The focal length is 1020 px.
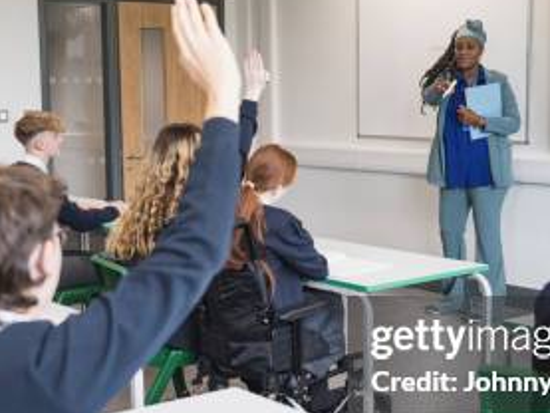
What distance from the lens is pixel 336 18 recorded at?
7580mm

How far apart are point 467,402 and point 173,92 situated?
13.6 feet

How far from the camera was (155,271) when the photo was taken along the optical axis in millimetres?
1493

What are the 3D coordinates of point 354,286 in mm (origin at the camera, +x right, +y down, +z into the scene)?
(277, 281, 3577)

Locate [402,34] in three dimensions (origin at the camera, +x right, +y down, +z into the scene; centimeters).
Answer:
(87, -118, 706)

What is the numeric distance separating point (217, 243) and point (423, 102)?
505 centimetres

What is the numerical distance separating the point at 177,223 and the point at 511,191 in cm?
517

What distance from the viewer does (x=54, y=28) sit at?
7.45 metres

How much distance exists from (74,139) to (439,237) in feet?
9.23

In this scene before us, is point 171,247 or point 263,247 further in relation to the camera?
point 263,247

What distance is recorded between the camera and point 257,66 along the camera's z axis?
6.90 ft

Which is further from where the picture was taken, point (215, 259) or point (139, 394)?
point (139, 394)

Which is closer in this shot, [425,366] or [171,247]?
[171,247]

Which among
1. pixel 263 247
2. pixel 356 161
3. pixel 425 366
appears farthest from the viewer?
pixel 356 161

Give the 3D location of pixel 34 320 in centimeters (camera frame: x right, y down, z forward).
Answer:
(-36, 17, 150)

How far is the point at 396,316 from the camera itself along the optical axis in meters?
6.24

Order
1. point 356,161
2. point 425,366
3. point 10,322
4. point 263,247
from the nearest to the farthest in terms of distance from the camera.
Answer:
point 10,322
point 263,247
point 425,366
point 356,161

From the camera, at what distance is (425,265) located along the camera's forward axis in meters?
3.94

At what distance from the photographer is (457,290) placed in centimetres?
636

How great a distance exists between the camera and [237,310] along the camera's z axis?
11.4ft

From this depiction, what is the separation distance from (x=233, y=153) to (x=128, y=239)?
2159mm

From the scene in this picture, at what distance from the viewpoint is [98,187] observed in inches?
305

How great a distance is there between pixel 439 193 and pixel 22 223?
532 cm
